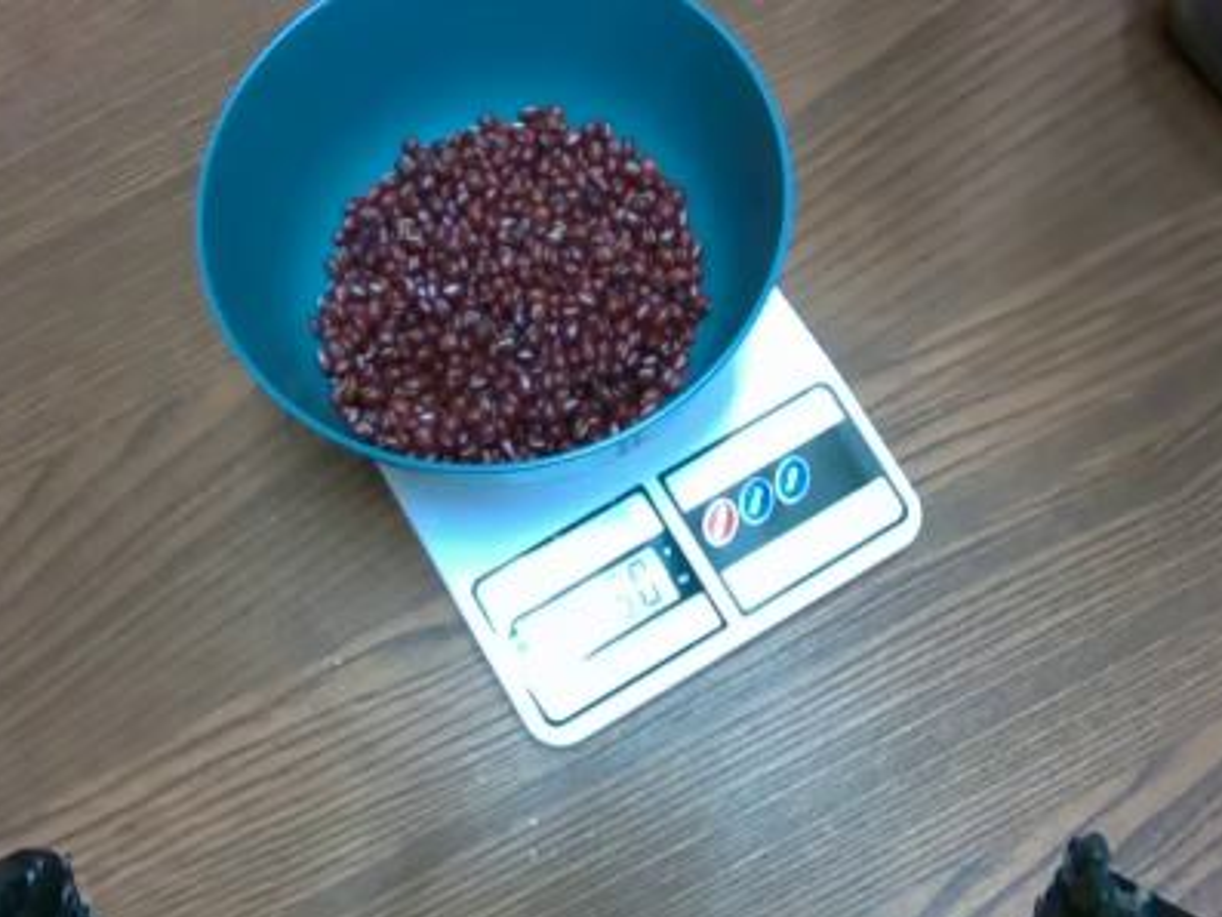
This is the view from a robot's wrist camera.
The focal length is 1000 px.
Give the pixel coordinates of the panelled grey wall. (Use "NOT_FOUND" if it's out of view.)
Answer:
NOT_FOUND
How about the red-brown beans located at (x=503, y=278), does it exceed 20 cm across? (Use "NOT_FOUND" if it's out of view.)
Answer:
No
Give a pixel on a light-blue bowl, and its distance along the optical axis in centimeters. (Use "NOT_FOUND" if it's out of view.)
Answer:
(x=266, y=186), 30.7 cm
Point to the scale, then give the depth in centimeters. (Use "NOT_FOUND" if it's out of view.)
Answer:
(x=641, y=586), 33.4 cm
